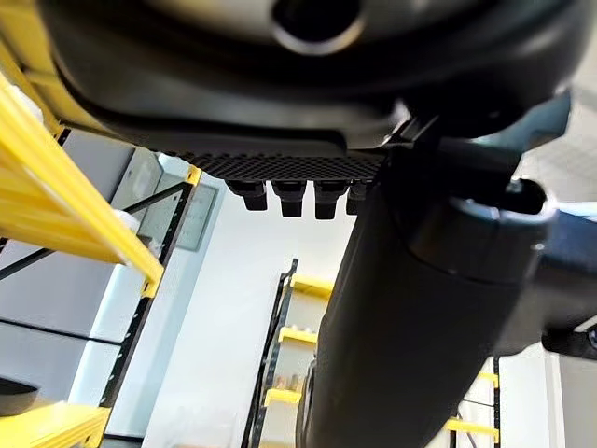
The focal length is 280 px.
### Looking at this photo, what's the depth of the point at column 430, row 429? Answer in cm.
6.7 cm

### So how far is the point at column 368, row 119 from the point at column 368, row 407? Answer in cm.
6.3 cm

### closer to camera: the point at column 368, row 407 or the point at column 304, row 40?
The point at column 304, row 40

